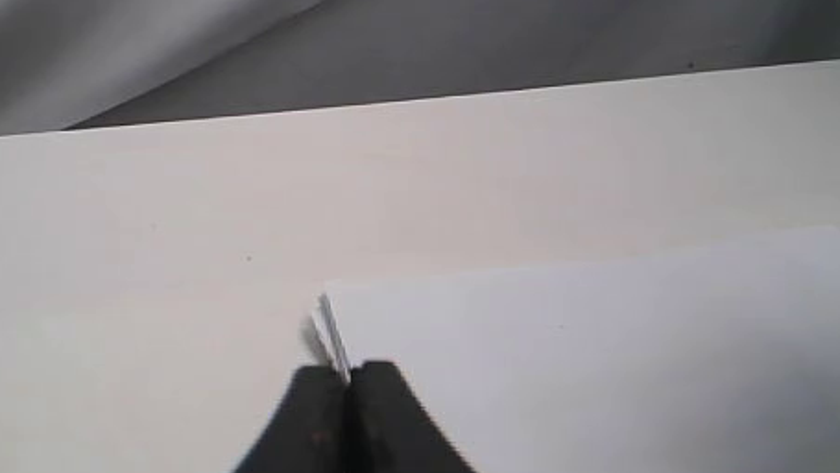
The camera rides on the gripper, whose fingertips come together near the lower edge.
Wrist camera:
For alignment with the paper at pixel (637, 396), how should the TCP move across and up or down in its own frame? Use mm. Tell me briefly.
Go 135mm to the right and 149mm down.
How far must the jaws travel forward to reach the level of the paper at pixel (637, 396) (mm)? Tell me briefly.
Looks like 263mm.
